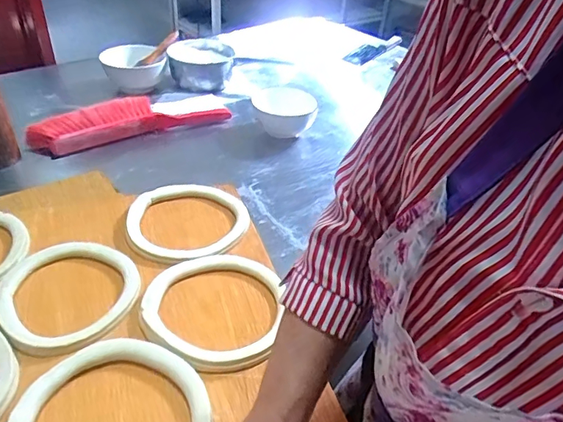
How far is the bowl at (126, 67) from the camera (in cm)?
109.6
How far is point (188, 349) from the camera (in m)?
0.572
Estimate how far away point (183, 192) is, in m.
0.706
